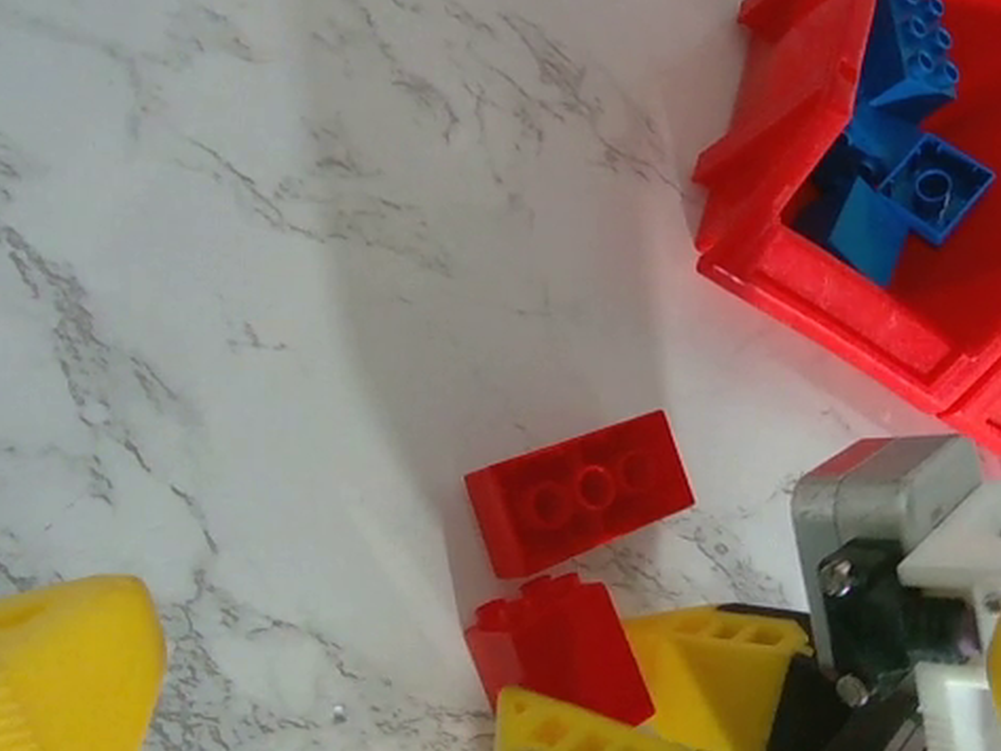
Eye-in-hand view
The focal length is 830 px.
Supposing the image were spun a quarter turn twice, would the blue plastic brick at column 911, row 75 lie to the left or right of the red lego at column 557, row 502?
left
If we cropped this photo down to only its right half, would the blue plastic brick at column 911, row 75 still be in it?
yes
